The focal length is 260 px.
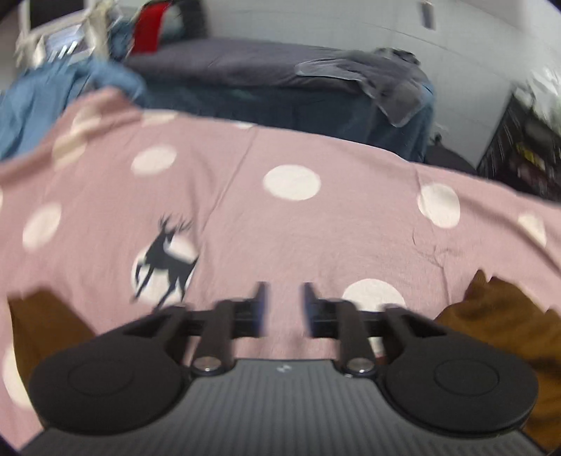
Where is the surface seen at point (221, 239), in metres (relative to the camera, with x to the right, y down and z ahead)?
(-0.057, 0.013, 0.240)

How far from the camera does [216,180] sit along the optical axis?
11.67 inches

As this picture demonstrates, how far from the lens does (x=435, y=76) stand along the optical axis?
925 mm

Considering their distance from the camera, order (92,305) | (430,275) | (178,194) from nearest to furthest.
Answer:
(92,305), (430,275), (178,194)

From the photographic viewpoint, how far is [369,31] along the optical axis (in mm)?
960

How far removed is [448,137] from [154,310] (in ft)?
4.580

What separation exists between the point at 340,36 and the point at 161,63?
2.905 ft

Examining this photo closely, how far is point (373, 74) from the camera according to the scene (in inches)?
22.44

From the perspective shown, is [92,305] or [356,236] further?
[356,236]

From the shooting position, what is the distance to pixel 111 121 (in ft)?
1.209

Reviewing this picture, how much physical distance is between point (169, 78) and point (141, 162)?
0.836 m

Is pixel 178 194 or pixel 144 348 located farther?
pixel 178 194

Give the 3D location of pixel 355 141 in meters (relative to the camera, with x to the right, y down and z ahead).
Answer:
(0.204, -0.235, 0.680)

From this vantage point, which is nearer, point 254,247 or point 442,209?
point 254,247

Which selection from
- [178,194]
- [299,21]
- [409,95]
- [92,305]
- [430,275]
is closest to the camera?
[92,305]

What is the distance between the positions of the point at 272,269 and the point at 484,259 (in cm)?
24.6

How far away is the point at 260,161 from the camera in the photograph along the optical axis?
328 millimetres

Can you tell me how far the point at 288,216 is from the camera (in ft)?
0.879

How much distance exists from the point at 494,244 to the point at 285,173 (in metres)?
0.286

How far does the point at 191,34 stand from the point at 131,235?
173.7cm

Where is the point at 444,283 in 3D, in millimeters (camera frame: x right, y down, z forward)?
(163, 58, 220)

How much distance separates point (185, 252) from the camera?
226mm

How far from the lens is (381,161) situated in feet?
1.118
